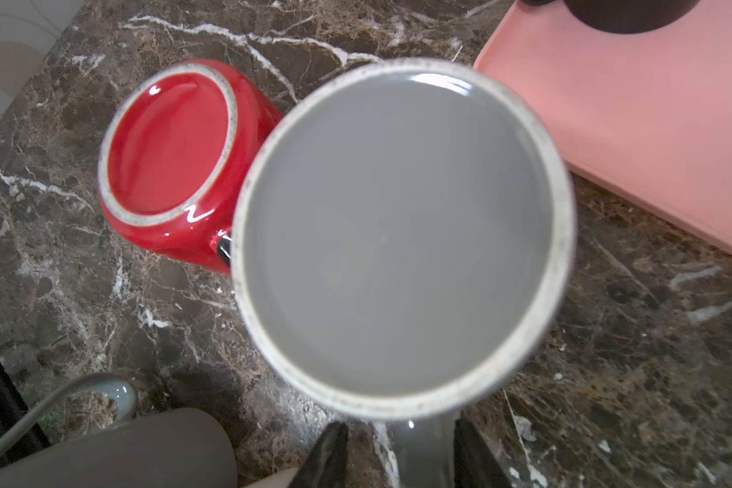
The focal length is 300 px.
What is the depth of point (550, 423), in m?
0.15
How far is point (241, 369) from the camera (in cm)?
19.0
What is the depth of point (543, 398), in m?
0.15
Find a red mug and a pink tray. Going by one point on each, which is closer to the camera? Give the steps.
Red mug: pixel (189, 129), depth ≈ 12.3 cm
Pink tray: pixel (683, 112), depth ≈ 15.9 cm
Depths: 12.3 < 15.9
Closer: red mug
